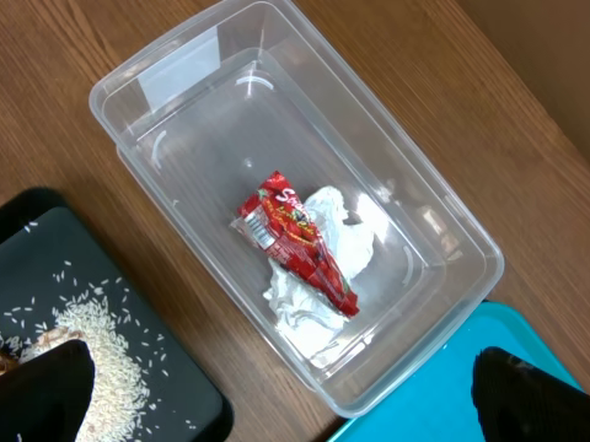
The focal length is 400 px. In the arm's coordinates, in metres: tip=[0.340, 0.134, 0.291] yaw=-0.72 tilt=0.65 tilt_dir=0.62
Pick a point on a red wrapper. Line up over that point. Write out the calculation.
Red wrapper: at (274, 222)
Spot straight below the gripper: (230, 310)
Offset right in the image ~ 0.032 m
Offset up in the image ~ 0.074 m
Image right, in the arm's axes = (cos(yaw), sin(yaw)) = (cos(-0.72), sin(-0.72)) = (0.752, -0.659)
Image up, in the arm's axes = (-sin(yaw), cos(yaw)) = (0.659, 0.752)
Move = offset right * image right + offset up * image up = 0.032 * (0.752, -0.659) + 0.074 * (0.659, 0.752) = (0.073, 0.035) m
Target = tip + move = (0.340, 0.134) + (0.073, 0.035) = (0.413, 0.169) m
Length of the move = sqrt(0.073**2 + 0.035**2) = 0.081 m
Already lined up (within 0.02 m)? 0.081 >= 0.02, so no
